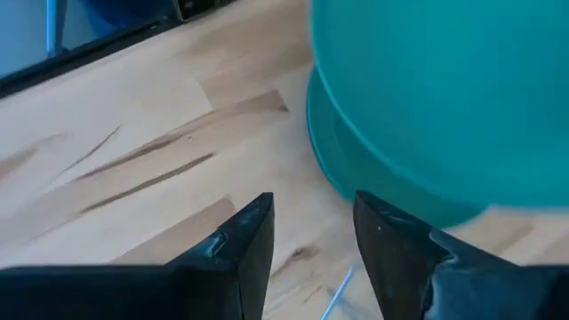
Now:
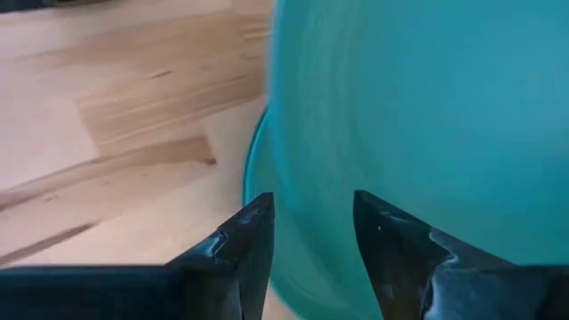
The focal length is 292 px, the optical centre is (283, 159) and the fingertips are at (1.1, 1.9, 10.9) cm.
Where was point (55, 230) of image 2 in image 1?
[195, 157]
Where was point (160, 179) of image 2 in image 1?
[252, 122]
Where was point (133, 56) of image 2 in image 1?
[227, 45]
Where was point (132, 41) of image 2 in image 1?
[224, 36]
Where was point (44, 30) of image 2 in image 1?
[176, 40]
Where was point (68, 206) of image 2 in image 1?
[200, 142]
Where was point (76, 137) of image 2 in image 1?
[200, 99]
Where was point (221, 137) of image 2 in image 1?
[288, 91]
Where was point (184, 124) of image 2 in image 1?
[262, 85]
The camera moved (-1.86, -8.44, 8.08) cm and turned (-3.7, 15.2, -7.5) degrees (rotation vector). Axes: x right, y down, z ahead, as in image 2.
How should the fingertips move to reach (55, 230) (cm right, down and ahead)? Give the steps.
Same point in image 1: (195, 157)
Lens distortion: small
Without the rotation = (195, 157) rotated by (3.7, -15.2, 7.5) degrees = (103, 118)
Shift in y = 118 - 230 = -112 px
Pixels from centre = 118 - 159 = -41 px
Depth = (focal length · move down - pixels from centre · move ahead) / shift = (292 · (-8.44) - (-41) · 8.08) / (-112) = (-2464.48 - (-331.28)) / (-112) = -2133.2 / (-112) = 19.0 cm
Right of the camera ≈ -15.1 cm
Down from the camera ≈ 4.7 cm
From the fingertips = (right, down, depth) - fingertips = (-15.1, 4.7, 19.0) - (1.1, 1.9, 10.9) = (-16.2, 2.8, 8.1) cm
Is that point where the fingertips would close? no
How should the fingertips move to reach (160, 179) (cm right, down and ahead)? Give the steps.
Same point in image 1: (252, 122)
Lens distortion: small
Without the rotation = (252, 122) rotated by (3.7, -15.2, 7.5) degrees = (176, 90)
Shift in y = 90 - 179 = -89 px
Pixels from centre = 90 - 159 = -69 px
Depth = (focal length · move down - pixels from centre · move ahead) / shift = (292 · (-8.44) - (-69) · 8.08) / (-89) = (-2464.48 - (-557.52)) / (-89) = -1906.96 / (-89) = 21.4 cm
Right of the camera = (x - centre x) · depth / focal length = (160 - 283) · 21.4 / 292 = -9.0 cm
Down from the camera = (y - centre y) · depth / focal length = (179 - 159) · 21.4 / 292 = 1.5 cm
From the fingertips = (right, down, depth) - fingertips = (-9.0, 1.5, 21.4) - (1.1, 1.9, 10.9) = (-10.1, -0.4, 10.5) cm
Is that point where the fingertips would close? no
